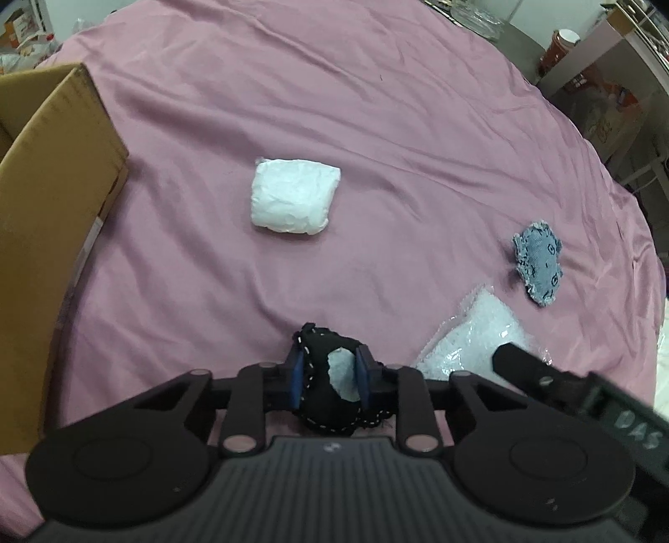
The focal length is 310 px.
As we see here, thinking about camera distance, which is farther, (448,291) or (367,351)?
(448,291)

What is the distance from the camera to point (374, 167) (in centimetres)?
19.3

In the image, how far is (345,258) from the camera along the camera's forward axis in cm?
17.5

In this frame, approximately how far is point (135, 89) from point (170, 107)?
0.165ft

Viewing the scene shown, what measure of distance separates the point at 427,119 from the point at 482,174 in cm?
6.8

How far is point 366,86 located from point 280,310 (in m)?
0.208

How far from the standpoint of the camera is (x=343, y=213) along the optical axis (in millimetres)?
182

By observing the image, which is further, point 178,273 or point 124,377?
point 178,273

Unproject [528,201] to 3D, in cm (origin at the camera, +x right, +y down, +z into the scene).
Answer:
(17.7, -6.9, 23.3)

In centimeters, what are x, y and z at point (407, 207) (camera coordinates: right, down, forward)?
(4.9, -4.6, 19.2)

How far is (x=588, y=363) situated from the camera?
0.691 feet

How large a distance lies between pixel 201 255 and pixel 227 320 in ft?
0.130

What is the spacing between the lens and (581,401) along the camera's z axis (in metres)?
0.082

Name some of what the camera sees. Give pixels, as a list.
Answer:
- cardboard box (50, 209)

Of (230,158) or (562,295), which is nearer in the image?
(230,158)

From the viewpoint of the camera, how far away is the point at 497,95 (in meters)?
0.280

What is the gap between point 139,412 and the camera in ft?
0.206

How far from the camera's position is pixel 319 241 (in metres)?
0.175
